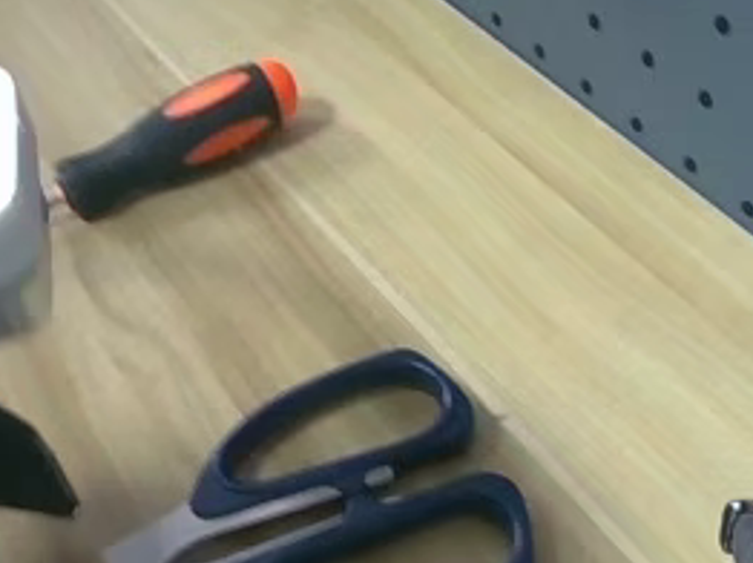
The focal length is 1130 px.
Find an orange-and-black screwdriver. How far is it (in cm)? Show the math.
Pixel: (222, 116)
Edge pixels: (159, 111), (191, 175)
Size in pixels = √((191 - 159)² + (175 - 111)²) = 72 px
Physical size ≈ 2.3 cm
Distance = focal length × physical size / size in pixels = 1130 × 2.3 / 72 = 36.1 cm
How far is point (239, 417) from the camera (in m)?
0.32
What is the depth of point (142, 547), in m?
0.29
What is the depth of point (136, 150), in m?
0.37
